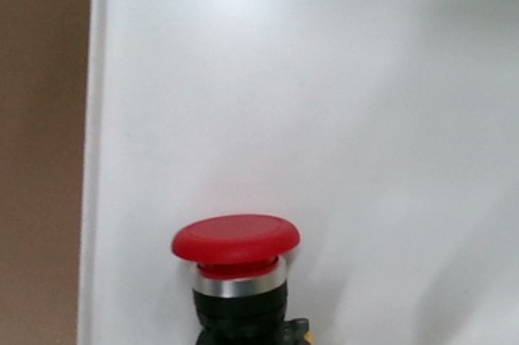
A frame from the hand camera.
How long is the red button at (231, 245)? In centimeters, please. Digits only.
4.6
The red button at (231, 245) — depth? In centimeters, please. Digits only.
18.3
